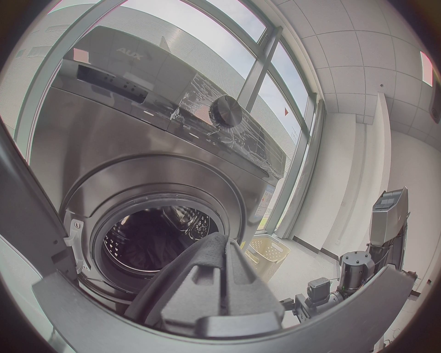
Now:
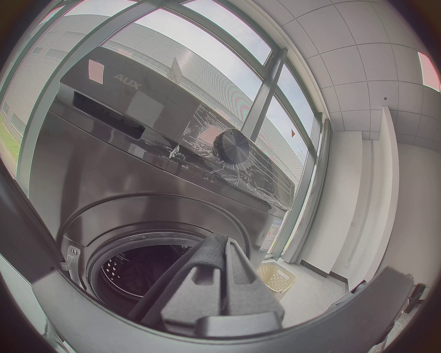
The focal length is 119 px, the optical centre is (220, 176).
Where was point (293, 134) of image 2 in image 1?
[286, 113]
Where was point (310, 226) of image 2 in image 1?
[302, 204]
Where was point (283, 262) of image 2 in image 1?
[276, 237]
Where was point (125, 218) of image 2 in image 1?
[128, 180]
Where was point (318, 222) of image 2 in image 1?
[309, 199]
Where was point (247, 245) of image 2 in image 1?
[243, 210]
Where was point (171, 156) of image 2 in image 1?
[171, 117]
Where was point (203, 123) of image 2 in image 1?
[200, 89]
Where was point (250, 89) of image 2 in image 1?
[242, 67]
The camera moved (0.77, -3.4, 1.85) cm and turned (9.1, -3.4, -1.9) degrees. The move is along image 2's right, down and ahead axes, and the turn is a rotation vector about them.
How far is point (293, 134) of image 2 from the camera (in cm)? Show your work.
In image 1: (286, 113)
Lens distortion: too large to triangulate
Estimated depth ≈ 149.5 cm
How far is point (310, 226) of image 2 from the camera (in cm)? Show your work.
In image 1: (302, 204)
Lens distortion: too large to triangulate
Estimated depth ≈ 169.8 cm
